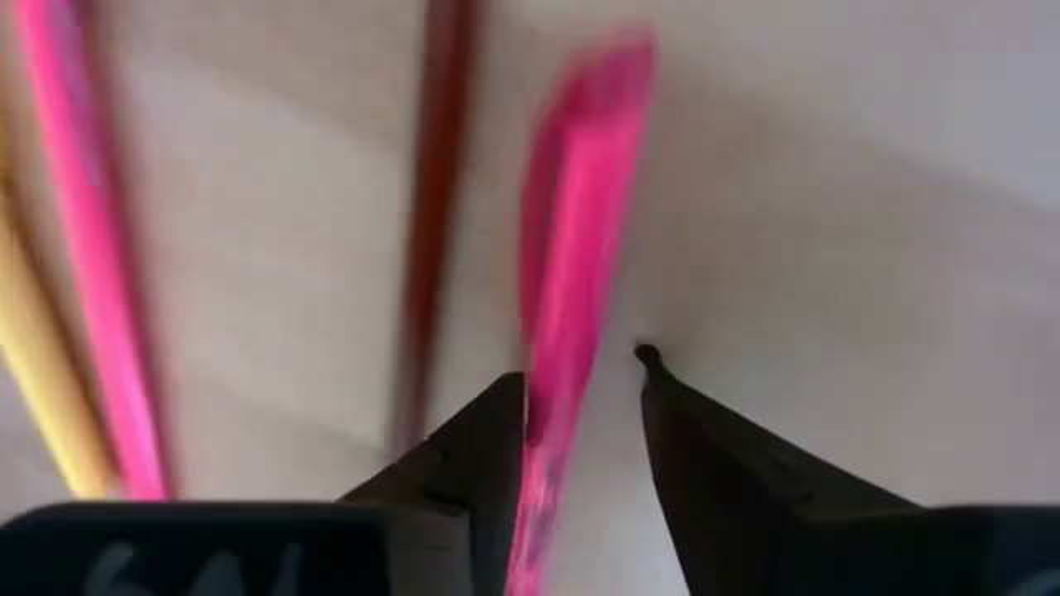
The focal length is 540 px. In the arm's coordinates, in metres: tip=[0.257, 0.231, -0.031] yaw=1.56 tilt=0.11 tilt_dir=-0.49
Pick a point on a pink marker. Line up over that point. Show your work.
Pink marker: at (583, 159)
Going straight down, the gripper lands at: (583, 390)
Error right in the image ≈ -0.003 m
Error up in the image ≈ 0.048 m
Image right, in the arm's axes = (cos(yaw), sin(yaw)) = (cos(1.56), sin(1.56)) = (0.011, 1.000)
Image up, in the arm's axes = (-sin(yaw), cos(yaw)) = (-1.000, 0.011)
Move = error right × image right + error up × image up = -0.003 × (0.011, 1.000) + 0.048 × (-1.000, 0.011) = (-0.048, -0.002) m
Goal = tip + move = (0.257, 0.231) + (-0.048, -0.002) = (0.209, 0.229) m
Length of the move = √((-0.048)² + (-0.002)²) = 0.048 m
Already lined up (within 0.02 m)? 0.048 ≥ 0.02, so no
